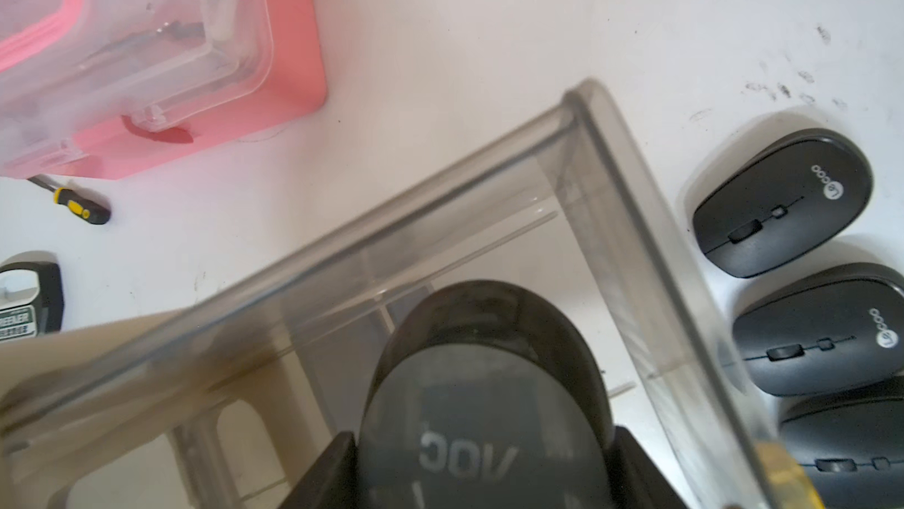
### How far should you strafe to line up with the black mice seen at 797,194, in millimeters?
Right: 181 mm

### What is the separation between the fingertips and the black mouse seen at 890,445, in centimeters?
25.3 cm

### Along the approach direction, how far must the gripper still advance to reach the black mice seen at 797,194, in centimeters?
13.8 cm

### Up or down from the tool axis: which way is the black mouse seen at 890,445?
Down

